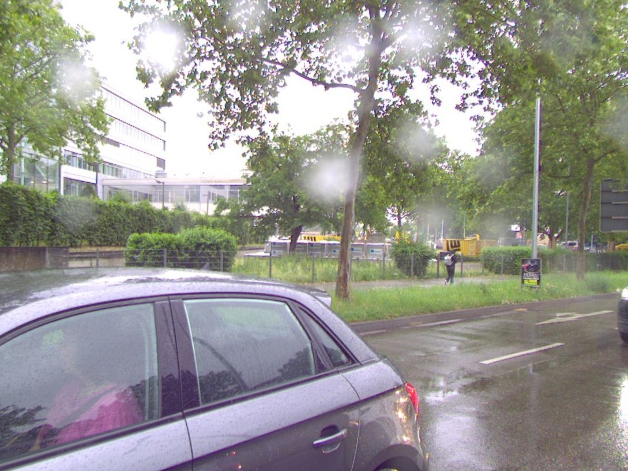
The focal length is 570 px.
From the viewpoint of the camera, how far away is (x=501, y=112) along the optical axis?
25.3m

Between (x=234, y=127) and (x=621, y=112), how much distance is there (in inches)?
690

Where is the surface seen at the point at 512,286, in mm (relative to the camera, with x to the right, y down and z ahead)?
(6251, 1592, 19290)

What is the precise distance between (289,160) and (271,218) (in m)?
3.67

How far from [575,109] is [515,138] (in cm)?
287

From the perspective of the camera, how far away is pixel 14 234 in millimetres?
16736

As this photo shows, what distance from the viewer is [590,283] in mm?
21908

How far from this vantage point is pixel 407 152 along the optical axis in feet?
57.7

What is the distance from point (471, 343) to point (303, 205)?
2424cm

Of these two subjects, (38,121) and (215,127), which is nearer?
(215,127)

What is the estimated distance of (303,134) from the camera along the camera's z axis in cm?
3563

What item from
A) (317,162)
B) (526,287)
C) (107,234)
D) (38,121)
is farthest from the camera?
(317,162)

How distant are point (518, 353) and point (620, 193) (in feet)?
86.5

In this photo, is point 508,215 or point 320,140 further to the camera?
point 508,215

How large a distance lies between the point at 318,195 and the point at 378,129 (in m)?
17.2

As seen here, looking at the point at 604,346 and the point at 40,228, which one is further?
the point at 40,228

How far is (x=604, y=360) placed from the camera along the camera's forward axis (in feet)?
27.7

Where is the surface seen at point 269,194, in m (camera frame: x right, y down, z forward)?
(-2.68, -2.27, 33.03)

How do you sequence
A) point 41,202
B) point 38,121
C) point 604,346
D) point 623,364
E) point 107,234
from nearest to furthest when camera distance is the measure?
point 623,364
point 604,346
point 41,202
point 107,234
point 38,121

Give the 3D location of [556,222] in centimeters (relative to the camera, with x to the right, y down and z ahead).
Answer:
(2063, -103, 5293)

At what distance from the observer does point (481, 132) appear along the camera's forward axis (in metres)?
25.8

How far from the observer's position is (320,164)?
34.4m

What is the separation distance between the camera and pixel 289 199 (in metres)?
33.0
